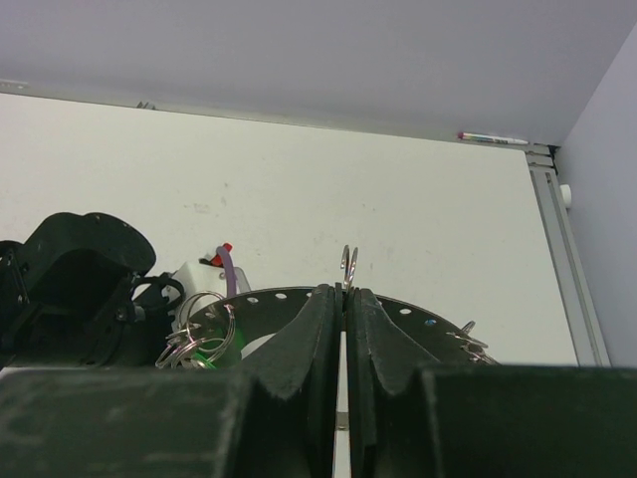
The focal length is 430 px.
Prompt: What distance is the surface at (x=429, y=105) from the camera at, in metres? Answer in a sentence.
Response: Relative to the camera, the surface at (x=429, y=105) sits at a depth of 0.738 metres.

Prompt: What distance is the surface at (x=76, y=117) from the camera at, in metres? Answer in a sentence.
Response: Relative to the camera, the surface at (x=76, y=117) sits at a depth of 0.752 metres.

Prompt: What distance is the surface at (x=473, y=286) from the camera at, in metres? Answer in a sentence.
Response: Relative to the camera, the surface at (x=473, y=286) sits at a depth of 0.566 metres.

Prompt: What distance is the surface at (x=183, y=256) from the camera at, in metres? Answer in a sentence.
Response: Relative to the camera, the surface at (x=183, y=256) sits at a depth of 0.587 metres.

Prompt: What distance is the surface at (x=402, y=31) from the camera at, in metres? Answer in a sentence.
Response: Relative to the camera, the surface at (x=402, y=31) sits at a depth of 0.638 metres.

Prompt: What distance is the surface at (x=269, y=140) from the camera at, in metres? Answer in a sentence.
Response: Relative to the camera, the surface at (x=269, y=140) sits at a depth of 0.730 metres.

